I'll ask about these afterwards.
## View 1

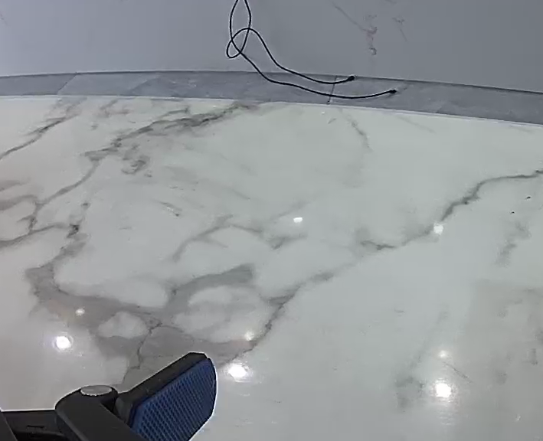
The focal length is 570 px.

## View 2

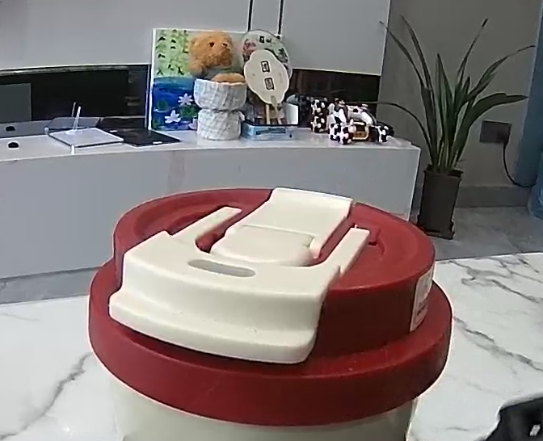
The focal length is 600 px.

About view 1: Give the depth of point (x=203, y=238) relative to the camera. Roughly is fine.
0.36 meters.

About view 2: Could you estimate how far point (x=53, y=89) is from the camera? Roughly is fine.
1.60 meters.

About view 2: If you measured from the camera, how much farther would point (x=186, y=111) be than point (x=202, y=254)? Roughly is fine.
1.63 meters.

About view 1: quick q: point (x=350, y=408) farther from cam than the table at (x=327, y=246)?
No.

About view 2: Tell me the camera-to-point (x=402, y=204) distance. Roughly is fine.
1.90 meters.

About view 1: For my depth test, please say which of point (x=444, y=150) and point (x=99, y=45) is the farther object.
Point (x=99, y=45).

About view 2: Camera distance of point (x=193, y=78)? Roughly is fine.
1.71 meters.

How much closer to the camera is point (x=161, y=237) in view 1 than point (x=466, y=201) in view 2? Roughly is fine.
2.04 meters.

